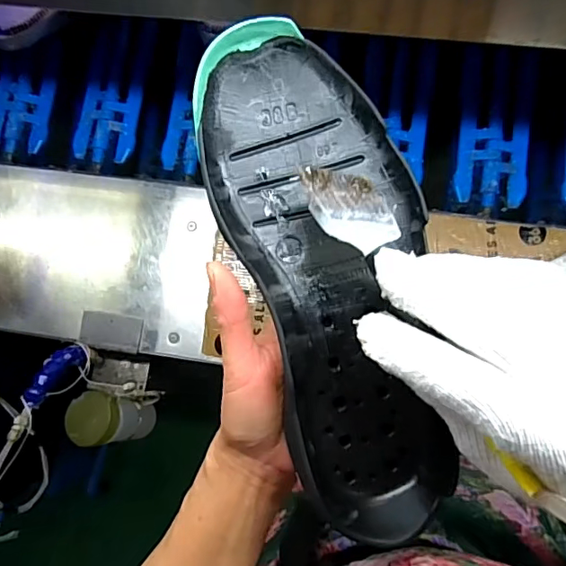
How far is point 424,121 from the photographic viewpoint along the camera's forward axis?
727 mm

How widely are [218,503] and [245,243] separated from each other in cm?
15.7

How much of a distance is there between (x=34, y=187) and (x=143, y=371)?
30.6 cm

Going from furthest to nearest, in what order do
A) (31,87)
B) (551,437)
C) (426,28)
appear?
(31,87), (426,28), (551,437)

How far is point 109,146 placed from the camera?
0.779 metres

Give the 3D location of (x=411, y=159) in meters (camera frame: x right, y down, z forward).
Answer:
(0.182, -0.174, 0.722)

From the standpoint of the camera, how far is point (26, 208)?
0.728 meters

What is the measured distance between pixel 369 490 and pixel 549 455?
0.113 meters

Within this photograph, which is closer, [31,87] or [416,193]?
[416,193]

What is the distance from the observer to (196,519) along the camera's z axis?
0.307m

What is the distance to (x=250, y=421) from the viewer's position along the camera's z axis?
0.894ft

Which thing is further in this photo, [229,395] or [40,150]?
[40,150]

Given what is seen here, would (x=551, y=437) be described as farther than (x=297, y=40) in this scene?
No

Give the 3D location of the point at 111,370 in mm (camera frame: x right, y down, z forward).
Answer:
(-252, 129, 755)

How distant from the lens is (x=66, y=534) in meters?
1.535

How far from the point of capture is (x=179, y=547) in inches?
12.28

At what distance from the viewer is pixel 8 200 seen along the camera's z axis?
0.737 meters

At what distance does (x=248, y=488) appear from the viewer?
0.300m

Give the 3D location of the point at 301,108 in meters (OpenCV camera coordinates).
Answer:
(0.010, -0.093, 0.272)

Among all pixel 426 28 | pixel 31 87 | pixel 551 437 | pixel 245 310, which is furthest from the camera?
pixel 31 87

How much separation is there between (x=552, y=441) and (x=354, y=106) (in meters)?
0.182

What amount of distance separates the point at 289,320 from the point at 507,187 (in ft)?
1.854

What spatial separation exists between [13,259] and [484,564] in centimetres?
69.3
